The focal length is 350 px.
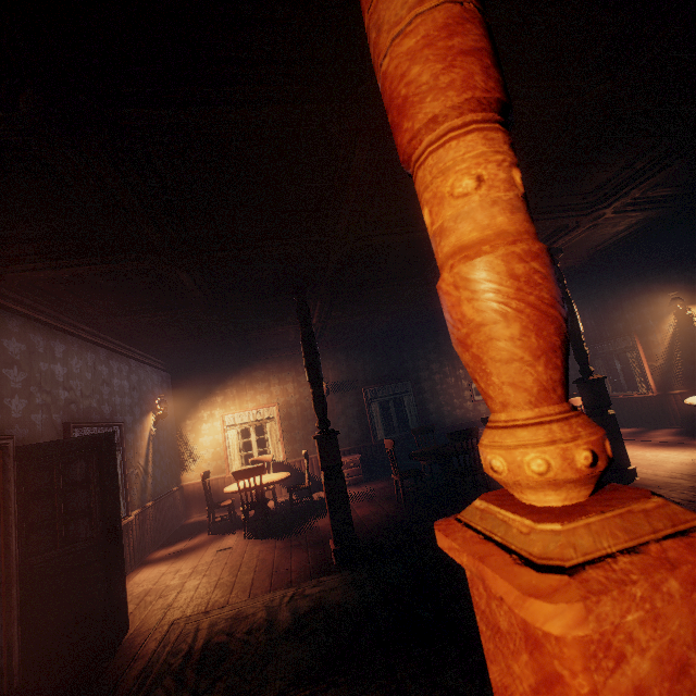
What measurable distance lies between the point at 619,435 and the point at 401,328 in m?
5.99

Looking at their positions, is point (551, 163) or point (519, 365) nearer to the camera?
point (519, 365)

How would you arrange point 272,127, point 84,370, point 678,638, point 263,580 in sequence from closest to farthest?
point 678,638
point 272,127
point 263,580
point 84,370

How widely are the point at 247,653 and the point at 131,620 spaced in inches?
80.4

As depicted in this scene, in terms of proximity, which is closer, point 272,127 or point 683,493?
point 272,127

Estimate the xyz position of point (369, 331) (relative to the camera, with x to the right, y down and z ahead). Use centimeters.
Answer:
(60, -48, 991)

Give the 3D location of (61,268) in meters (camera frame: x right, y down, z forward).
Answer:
(-3.06, -0.85, 3.71)

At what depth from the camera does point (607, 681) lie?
44cm

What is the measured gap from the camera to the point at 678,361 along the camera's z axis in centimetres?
802

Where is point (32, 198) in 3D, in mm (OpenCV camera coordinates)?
(-2440, -1155, 2688)

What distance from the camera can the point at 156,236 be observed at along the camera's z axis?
348 centimetres

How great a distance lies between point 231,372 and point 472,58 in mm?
9759

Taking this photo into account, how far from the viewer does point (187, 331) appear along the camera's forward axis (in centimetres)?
669

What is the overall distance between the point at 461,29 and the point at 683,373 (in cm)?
1050

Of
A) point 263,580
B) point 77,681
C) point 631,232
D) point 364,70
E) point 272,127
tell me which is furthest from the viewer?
point 631,232

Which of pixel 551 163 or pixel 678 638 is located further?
pixel 551 163

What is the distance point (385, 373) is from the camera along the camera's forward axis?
10383 millimetres

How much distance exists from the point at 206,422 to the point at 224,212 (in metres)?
7.33

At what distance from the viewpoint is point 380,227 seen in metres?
4.18

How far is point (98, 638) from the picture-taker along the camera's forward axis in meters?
3.72

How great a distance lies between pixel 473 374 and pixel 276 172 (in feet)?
9.33

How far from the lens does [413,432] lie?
7.79m

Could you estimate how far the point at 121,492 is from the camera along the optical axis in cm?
578
